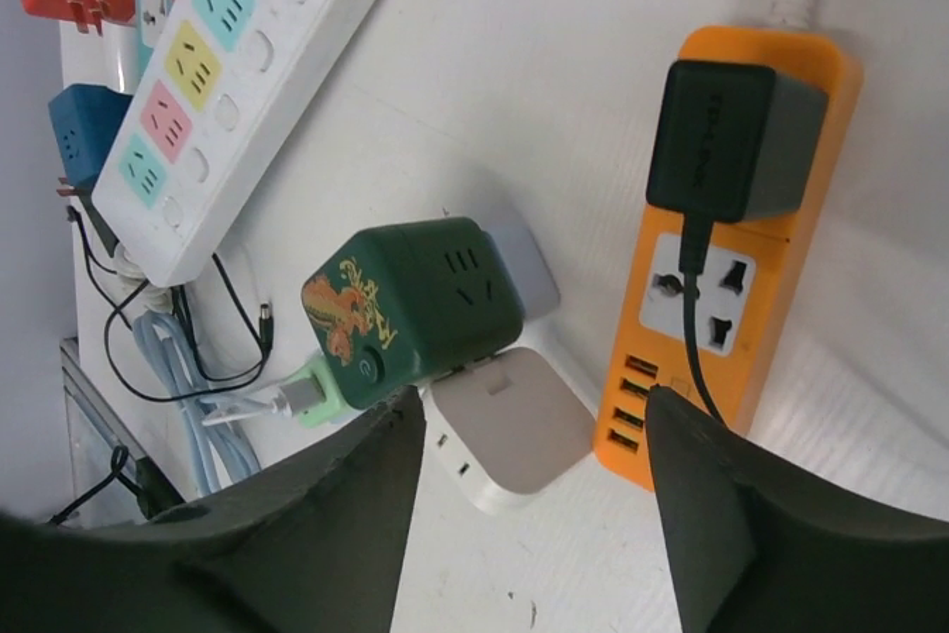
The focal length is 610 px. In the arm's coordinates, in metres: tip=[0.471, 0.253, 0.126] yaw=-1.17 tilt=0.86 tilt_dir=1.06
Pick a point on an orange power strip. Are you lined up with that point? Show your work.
Orange power strip: at (804, 55)
Going straight down, the gripper lands at: (664, 332)
Error right in the image: about 0.038 m
Error up in the image: about 0.084 m
Image right, in the arm's axes = (cos(yaw), sin(yaw)) = (cos(-1.17), sin(-1.17)) = (0.390, -0.921)
Image up, in the arm's axes = (-sin(yaw), cos(yaw)) = (0.921, 0.390)
Move = error right * image right + error up * image up = 0.038 * (0.390, -0.921) + 0.084 * (0.921, 0.390) = (0.092, -0.002) m
Goal = tip + move = (0.471, 0.253) + (0.092, -0.002) = (0.563, 0.251) m
Length of the move = sqrt(0.092^2 + (-0.002)^2) = 0.092 m
Lined up (within 0.02 m)? 0.092 >= 0.02, so no
